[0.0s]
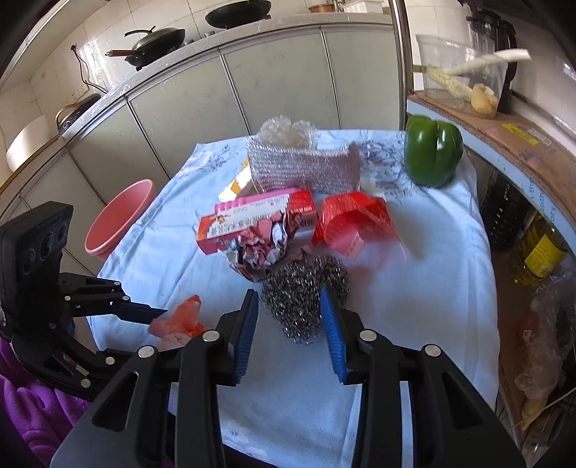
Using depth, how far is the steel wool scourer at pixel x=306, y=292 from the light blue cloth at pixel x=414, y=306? About 9.3 cm, straight-line.
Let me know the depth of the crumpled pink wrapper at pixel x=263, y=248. I'd estimate 18.3 cm.
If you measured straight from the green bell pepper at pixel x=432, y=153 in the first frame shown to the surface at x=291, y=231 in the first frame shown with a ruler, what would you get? I get 17.9 cm.
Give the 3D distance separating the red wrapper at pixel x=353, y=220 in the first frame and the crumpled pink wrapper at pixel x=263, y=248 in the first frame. Looks like 7.6 cm.
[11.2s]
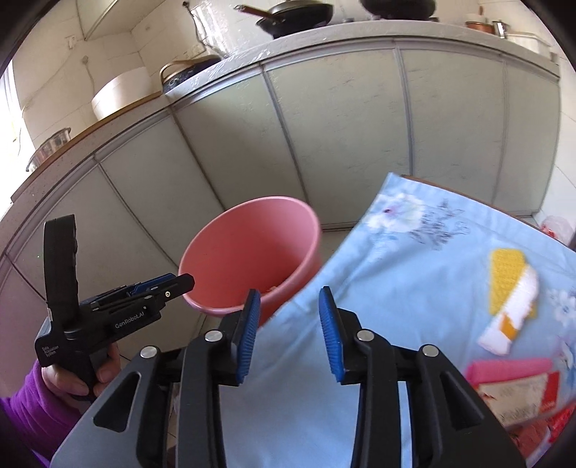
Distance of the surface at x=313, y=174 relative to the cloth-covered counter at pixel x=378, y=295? Just about 61.1 cm.
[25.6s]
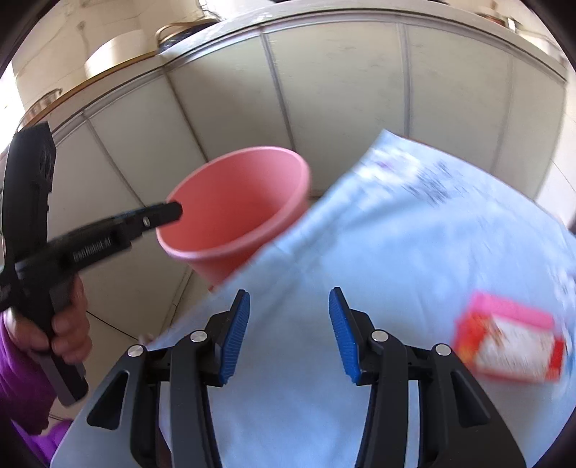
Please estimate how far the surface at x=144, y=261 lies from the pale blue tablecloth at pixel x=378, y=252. It's about 65.9 cm.
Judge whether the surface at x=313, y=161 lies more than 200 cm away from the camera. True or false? False.
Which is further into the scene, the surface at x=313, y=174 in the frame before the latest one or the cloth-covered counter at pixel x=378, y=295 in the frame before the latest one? The surface at x=313, y=174 in the frame before the latest one is deeper.
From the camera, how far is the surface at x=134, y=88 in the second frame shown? Approximately 60.4 cm.
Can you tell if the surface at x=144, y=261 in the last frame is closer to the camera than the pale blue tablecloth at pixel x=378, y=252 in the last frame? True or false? False.
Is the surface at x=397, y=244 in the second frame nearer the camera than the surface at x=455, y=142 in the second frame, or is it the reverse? That's the surface at x=397, y=244 in the second frame.
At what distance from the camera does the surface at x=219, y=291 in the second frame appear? About 38.0 cm.
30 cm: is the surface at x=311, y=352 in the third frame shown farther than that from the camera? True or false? False.
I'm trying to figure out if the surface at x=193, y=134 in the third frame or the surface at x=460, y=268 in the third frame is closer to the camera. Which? The surface at x=460, y=268 in the third frame, by the look of it.
